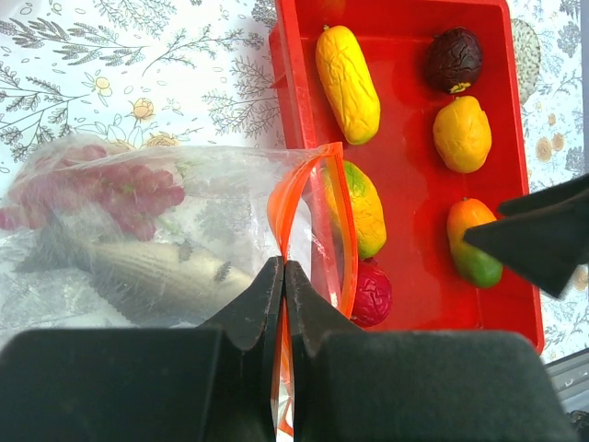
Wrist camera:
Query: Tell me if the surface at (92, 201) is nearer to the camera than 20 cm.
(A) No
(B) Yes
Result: (A)
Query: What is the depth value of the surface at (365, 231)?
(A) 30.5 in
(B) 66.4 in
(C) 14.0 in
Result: (C)
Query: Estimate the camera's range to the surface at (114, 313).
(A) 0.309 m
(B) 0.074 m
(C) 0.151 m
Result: (A)
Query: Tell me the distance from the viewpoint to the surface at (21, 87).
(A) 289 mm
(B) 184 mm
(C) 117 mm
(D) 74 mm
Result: (A)
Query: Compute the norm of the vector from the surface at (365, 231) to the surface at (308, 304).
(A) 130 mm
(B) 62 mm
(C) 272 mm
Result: (C)
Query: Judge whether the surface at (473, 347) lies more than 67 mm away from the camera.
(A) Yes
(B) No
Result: (B)
